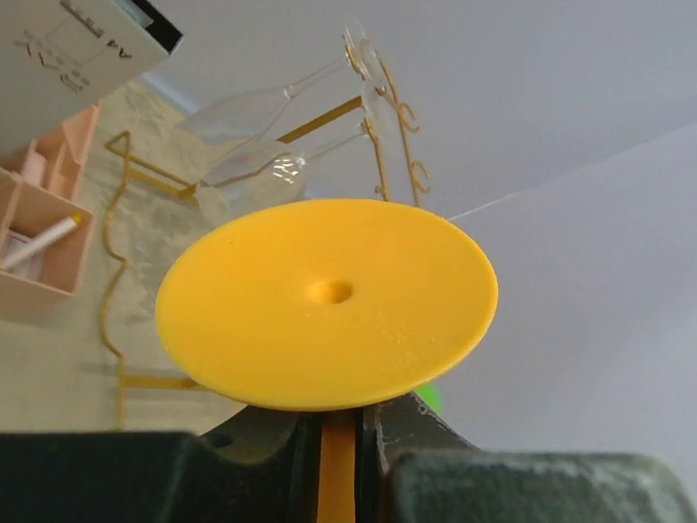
I need the actual distance from the surface at (622, 263) to the surface at (347, 345), not the on-screen one.
Options: 57 centimeters | 91 centimeters
91 centimeters
How far away does the surface at (397, 238) sit from the point where this was shot?
Options: 43 centimeters | 23 centimeters | 6 centimeters | 12 centimeters
12 centimeters
Give me the range from the camera to the surface at (255, 326).
Options: 20 centimeters | 10 centimeters | 14 centimeters | 29 centimeters
10 centimeters
How far would I have to move to get from the surface at (557, 192) to the surface at (162, 380) in a straight line?
Options: 43 centimeters | 159 centimeters | 307 centimeters | 82 centimeters
82 centimeters
